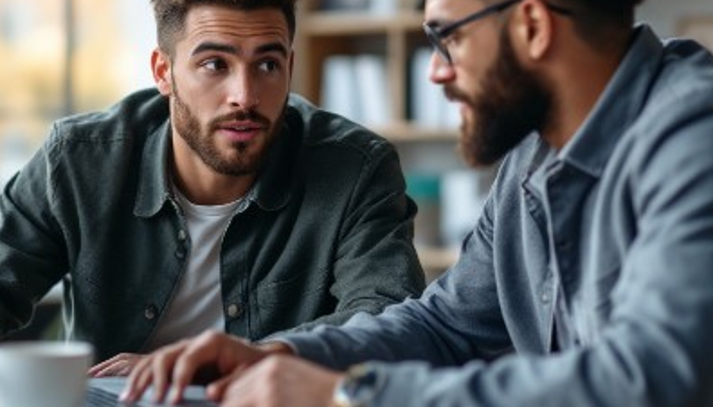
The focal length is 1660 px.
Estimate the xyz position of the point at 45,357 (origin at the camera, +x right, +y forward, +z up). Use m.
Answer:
(-0.28, 1.49, -0.14)

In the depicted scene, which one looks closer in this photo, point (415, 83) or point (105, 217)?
point (105, 217)

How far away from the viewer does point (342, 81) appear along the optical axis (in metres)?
5.68

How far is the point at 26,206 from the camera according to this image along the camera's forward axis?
8.71 ft

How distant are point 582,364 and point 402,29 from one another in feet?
13.5

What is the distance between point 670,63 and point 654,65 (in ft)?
0.06

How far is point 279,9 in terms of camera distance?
2.61 m

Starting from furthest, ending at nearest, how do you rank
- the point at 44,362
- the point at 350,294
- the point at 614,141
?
the point at 350,294 > the point at 614,141 > the point at 44,362

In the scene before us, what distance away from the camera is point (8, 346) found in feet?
5.08

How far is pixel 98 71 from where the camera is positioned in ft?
18.5

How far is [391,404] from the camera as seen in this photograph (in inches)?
60.2

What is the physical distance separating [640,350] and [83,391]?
1.68ft

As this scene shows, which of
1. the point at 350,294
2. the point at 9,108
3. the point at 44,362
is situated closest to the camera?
the point at 44,362

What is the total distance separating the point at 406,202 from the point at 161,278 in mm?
408

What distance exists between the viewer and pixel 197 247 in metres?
2.63

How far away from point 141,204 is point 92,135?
6.4 inches

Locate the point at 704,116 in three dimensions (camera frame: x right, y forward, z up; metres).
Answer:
(0.34, 1.65, 0.09)

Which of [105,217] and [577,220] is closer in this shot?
[577,220]

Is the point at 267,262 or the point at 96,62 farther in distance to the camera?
the point at 96,62

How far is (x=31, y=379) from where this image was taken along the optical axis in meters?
1.49

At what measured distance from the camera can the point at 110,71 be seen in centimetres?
568

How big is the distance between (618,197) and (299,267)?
37.3 inches

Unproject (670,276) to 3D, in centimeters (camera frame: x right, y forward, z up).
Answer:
(29, 153, -7)
